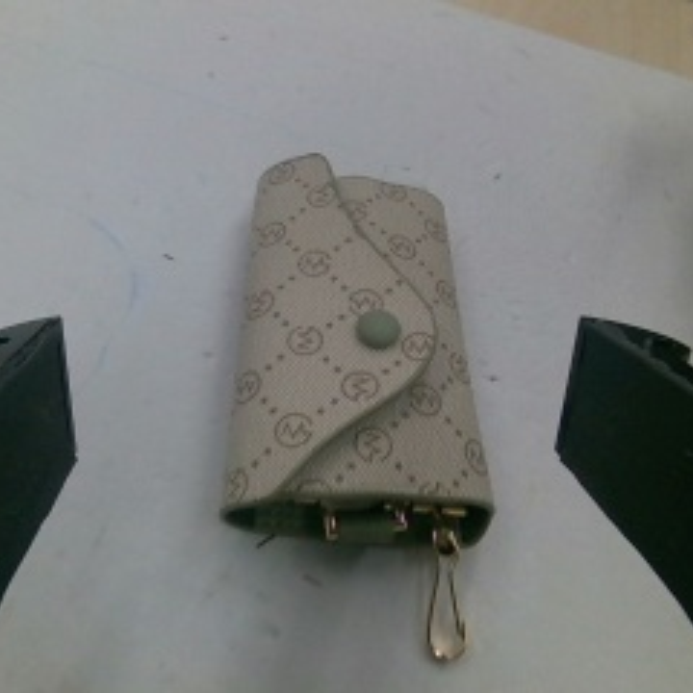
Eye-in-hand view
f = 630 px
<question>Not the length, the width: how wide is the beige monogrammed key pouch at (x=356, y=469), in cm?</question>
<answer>5.8 cm</answer>
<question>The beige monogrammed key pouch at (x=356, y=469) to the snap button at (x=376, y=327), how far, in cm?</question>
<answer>3.5 cm</answer>
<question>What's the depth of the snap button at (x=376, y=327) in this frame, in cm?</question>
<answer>15.1 cm</answer>
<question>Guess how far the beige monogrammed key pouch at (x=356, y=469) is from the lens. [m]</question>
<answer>0.136 m</answer>
